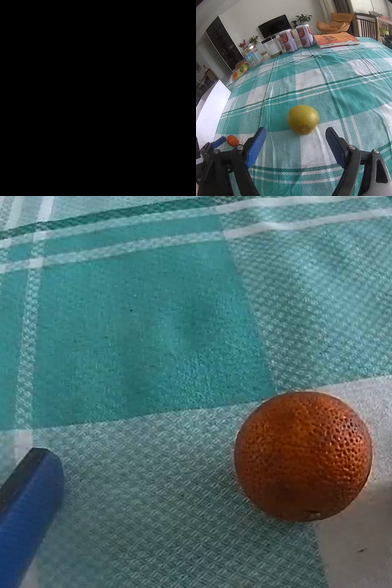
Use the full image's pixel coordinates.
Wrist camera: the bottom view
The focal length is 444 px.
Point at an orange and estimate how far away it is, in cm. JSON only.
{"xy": [304, 455], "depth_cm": 9.1}
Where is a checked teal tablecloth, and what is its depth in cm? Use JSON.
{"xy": [238, 231], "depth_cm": 17.1}
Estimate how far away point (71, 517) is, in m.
0.105
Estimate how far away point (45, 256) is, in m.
0.165
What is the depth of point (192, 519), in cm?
10.6
